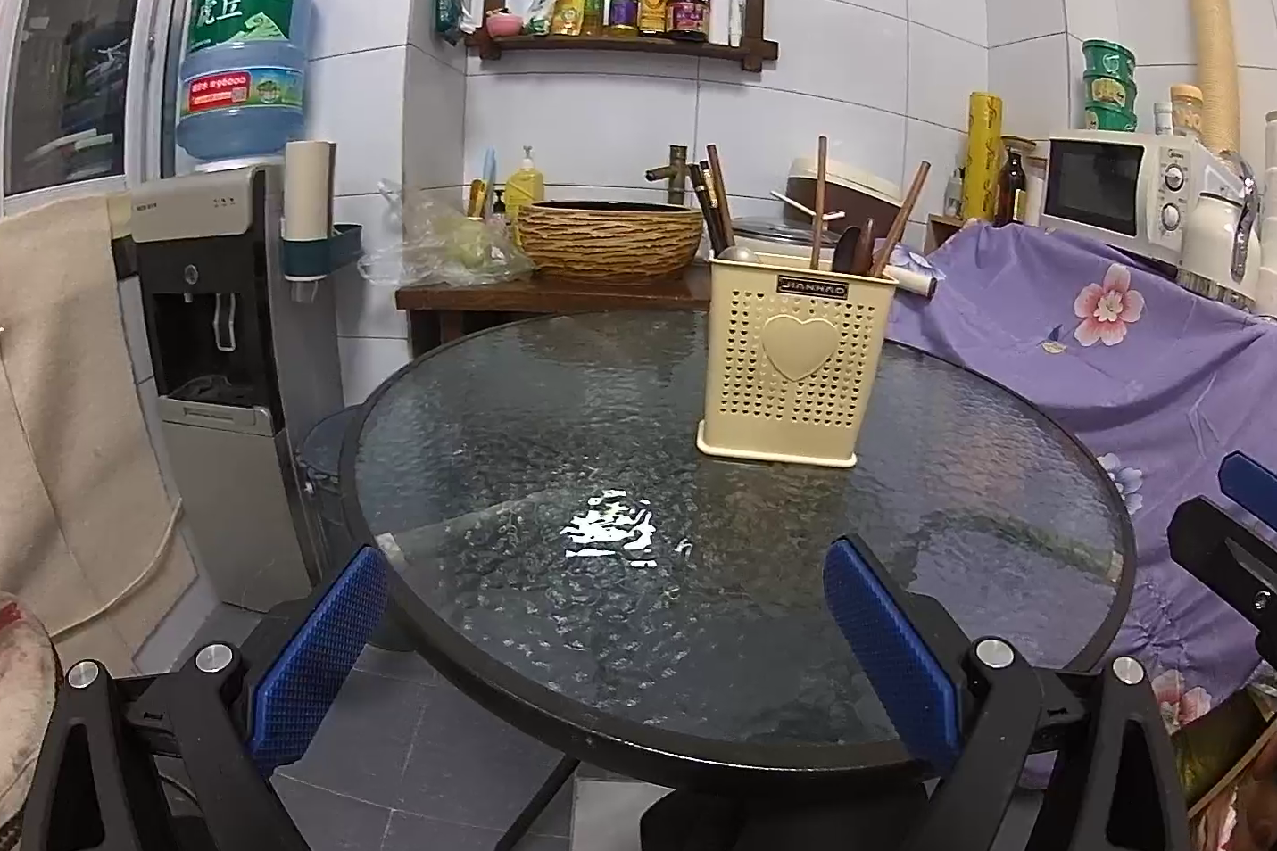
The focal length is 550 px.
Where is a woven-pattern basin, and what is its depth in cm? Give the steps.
Pixel: (580, 241)
Edge pixels: (609, 202), (609, 280)
Size in pixels = 280 - 202 = 78 px
Physical size: about 14.7 cm
Distance = focal length * physical size / size in pixels = 550 * 14.7 / 78 = 103.7 cm
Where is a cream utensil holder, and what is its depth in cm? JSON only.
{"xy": [793, 337], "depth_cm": 38.4}
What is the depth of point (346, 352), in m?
1.084
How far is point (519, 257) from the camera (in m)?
1.029
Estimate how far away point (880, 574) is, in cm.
8.9
